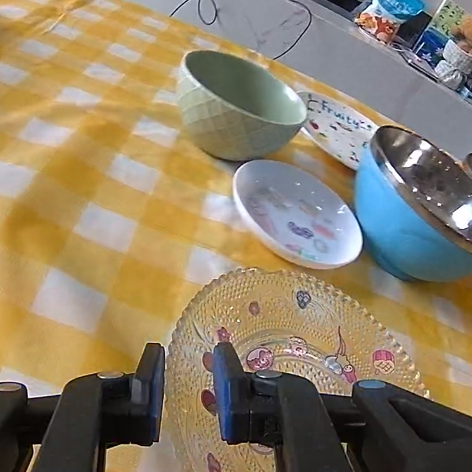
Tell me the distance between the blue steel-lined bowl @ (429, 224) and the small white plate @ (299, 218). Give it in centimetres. Approx. 9.2 centimetres.
